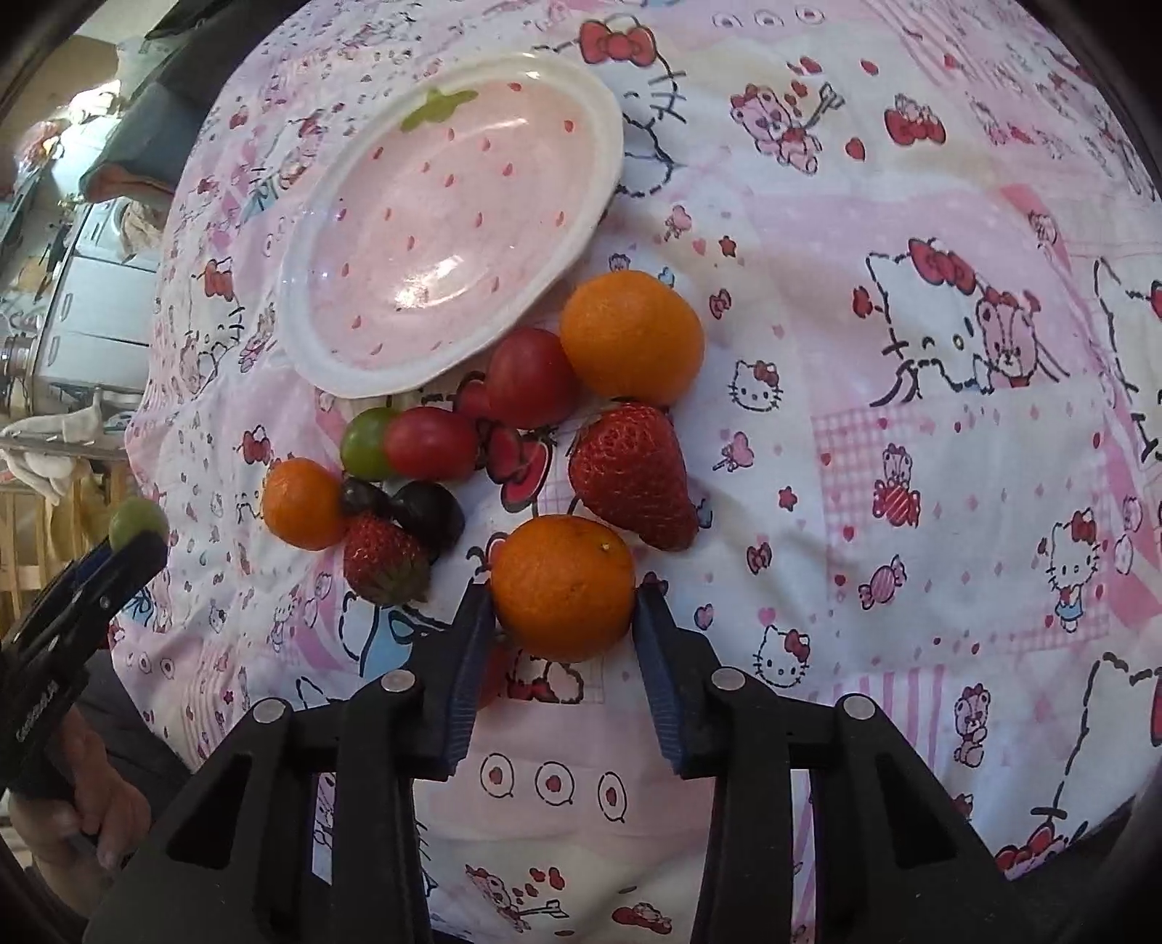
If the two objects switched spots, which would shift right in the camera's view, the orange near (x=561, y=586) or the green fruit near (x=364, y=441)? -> the green fruit
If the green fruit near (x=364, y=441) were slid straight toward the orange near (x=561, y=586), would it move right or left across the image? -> right
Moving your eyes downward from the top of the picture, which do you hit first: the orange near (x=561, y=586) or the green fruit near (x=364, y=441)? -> the green fruit
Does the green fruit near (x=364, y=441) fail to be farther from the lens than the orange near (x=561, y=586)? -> no
